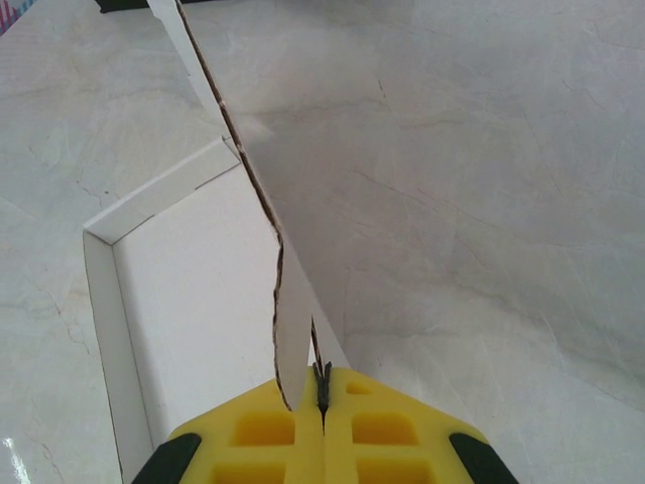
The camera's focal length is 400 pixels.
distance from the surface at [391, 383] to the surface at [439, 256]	0.08 metres
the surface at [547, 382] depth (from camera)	0.20 metres
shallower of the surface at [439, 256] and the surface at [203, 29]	the surface at [439, 256]
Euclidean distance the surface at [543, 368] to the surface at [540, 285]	0.04 metres
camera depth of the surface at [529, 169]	0.24 metres
